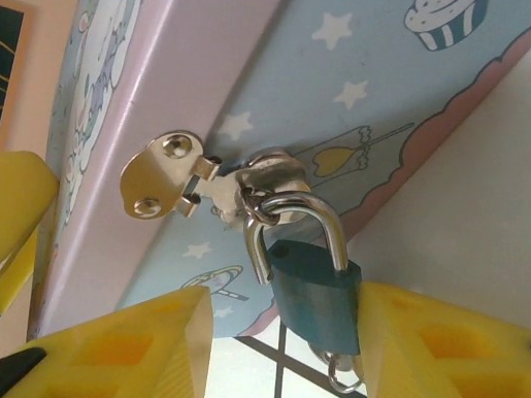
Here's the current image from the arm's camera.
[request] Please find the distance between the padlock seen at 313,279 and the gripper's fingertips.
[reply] 1.0 cm
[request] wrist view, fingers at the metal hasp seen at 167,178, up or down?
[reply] up
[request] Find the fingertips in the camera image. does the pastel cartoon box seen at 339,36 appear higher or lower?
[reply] higher
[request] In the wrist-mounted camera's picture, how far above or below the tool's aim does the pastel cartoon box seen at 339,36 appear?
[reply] 5.9 cm up
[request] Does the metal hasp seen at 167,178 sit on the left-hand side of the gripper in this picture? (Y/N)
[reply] Y
